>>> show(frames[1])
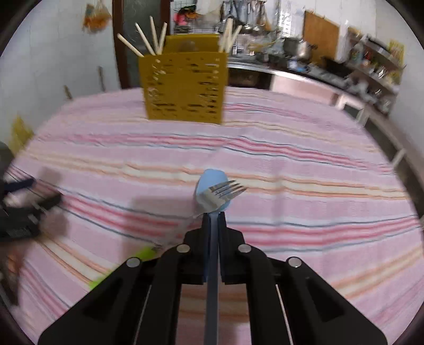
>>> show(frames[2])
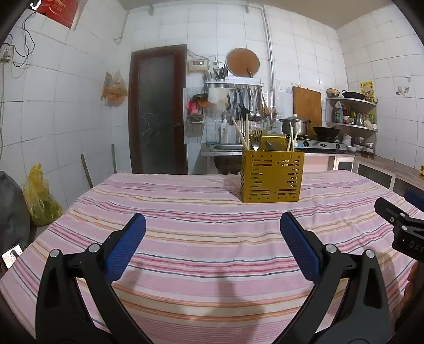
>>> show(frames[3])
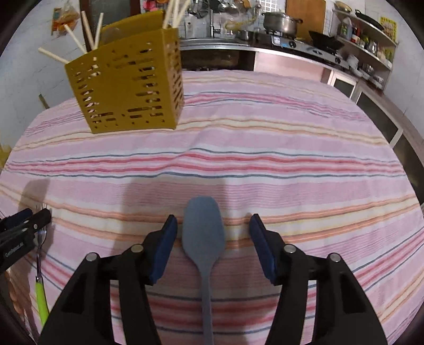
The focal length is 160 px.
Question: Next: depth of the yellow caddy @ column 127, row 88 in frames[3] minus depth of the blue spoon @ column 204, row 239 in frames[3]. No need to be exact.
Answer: About 42 mm

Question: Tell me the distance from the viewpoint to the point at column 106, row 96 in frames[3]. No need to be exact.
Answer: About 162 mm

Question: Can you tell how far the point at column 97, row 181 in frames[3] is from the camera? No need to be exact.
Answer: About 152 mm

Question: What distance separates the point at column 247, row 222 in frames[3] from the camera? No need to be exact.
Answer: About 127 mm

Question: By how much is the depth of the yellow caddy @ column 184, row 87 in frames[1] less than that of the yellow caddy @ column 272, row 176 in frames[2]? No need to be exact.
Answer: 126 mm

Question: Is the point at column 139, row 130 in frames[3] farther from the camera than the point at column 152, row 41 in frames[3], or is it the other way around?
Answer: The point at column 139, row 130 in frames[3]

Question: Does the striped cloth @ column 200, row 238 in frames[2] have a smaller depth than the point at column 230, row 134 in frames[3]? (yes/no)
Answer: No

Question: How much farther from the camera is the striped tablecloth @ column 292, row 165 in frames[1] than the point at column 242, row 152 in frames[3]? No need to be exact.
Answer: 40 mm

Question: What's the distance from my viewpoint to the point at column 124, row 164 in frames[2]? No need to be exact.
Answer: About 1724 mm

